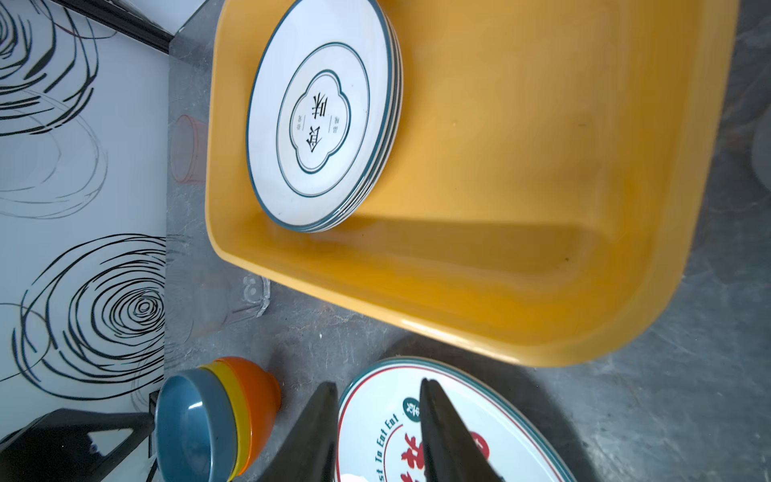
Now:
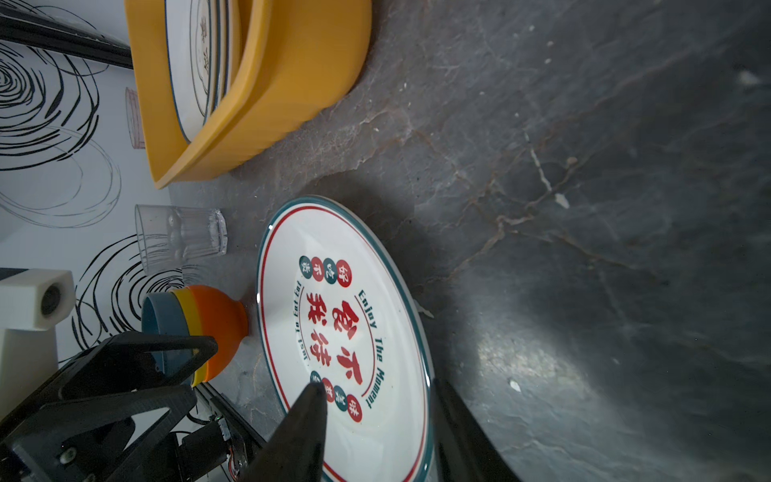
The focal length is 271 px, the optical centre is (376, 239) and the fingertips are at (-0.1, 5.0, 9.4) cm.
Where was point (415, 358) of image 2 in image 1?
out of view
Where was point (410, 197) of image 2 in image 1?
[593, 424]
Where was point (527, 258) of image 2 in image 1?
out of view
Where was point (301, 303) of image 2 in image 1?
[392, 438]
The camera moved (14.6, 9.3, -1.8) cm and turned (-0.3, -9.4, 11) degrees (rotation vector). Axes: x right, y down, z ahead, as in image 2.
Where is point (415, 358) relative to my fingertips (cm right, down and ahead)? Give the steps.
In image 1: out of view, so can't triangulate
Depth ≈ 13.1 cm
Right of the camera ≈ 1.9 cm
Down from the camera ≈ 5.4 cm
From the fingertips = (right, down, depth) - fingertips = (1.9, 5.4, 13.1) - (-0.1, 5.0, 9.4) = (2.0, 0.4, 3.7) cm
Between the fingers? no
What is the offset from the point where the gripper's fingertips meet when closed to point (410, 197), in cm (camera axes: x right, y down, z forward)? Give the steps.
In image 1: (593, 424)
Lens distortion: small
Corrected for the turn = (593, 424) rotated by (0.3, 9.4, -11) degrees = (717, 398)
Shift in x = 717 - 410 = 307 px
Pixels from centre = 717 - 376 = 341 px
Depth = (focal length · move right - pixels from centre · move ahead) / shift = (271 · 14.6 - 341 · (-1.8)) / 307 = (3956.6 - (-613.8)) / 307 = 4570.4 / 307 = 14.9 cm
Right of the camera = (x - centre x) · depth / focal length = (410 - 376) · 14.9 / 271 = 1.9 cm
Down from the camera = (y - centre y) · depth / focal length = (197 - 239) · 14.9 / 271 = -2.3 cm
From the fingertips = (right, down, depth) - fingertips = (1.9, -2.3, 14.9) - (-0.1, 5.0, 9.4) = (2.0, -7.3, 5.5) cm
Between the fingers? no
